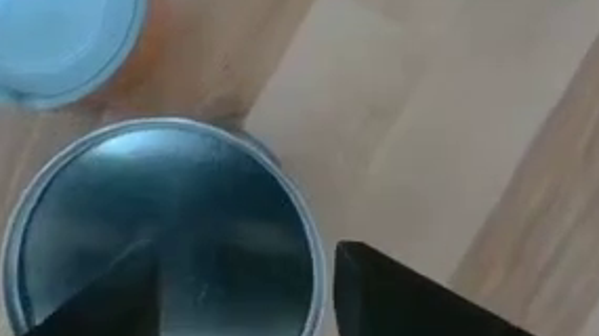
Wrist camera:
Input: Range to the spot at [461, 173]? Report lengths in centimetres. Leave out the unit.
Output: 24.2
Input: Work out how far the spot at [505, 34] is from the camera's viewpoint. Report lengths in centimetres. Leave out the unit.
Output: 23.9
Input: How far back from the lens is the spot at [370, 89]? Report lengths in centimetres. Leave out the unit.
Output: 23.6
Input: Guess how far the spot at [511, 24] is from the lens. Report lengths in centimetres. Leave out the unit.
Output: 23.9
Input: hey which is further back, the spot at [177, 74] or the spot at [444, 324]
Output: spot at [177, 74]
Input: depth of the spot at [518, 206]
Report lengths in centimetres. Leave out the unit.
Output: 24.4
